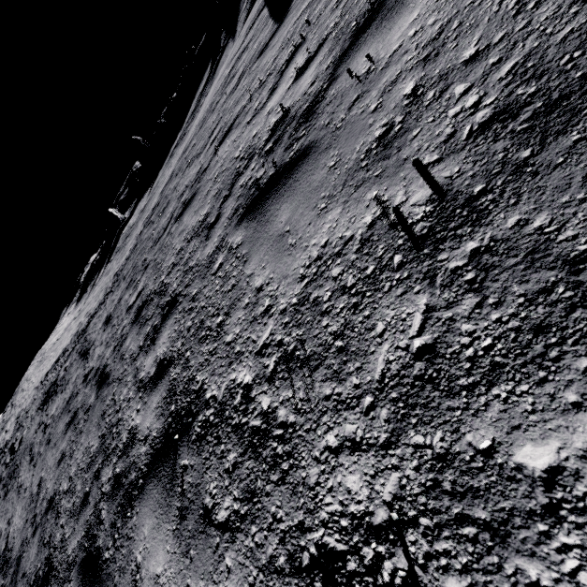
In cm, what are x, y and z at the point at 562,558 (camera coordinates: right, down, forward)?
(61, 61, 68)

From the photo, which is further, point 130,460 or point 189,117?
point 189,117

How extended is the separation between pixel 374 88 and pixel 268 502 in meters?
2.65

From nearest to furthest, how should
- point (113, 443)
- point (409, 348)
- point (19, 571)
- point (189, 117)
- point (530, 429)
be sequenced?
point (530, 429)
point (409, 348)
point (113, 443)
point (19, 571)
point (189, 117)

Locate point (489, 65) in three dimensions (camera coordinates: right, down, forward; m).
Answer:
(0.91, -1.06, 1.39)

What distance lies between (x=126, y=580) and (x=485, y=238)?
3.30 meters

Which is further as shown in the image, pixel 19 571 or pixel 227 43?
pixel 227 43

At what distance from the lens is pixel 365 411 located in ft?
4.00

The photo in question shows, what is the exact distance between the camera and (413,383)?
1107 millimetres

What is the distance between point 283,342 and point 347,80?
2272 millimetres

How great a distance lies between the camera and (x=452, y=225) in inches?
48.2

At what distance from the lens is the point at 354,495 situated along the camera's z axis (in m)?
1.12

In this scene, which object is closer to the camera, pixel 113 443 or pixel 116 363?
pixel 113 443

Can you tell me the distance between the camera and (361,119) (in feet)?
6.89

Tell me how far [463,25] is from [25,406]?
1093 inches

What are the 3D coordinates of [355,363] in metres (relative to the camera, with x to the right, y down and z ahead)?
(0.28, 0.32, 1.35)

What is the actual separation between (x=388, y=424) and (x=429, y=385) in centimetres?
22

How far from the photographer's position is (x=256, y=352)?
80.3 inches

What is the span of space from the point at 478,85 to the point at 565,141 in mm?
599

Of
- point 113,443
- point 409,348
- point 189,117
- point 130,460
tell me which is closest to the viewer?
point 409,348

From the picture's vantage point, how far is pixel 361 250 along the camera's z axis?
5.24ft

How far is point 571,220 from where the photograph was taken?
91cm

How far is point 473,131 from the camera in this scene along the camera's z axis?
132 cm
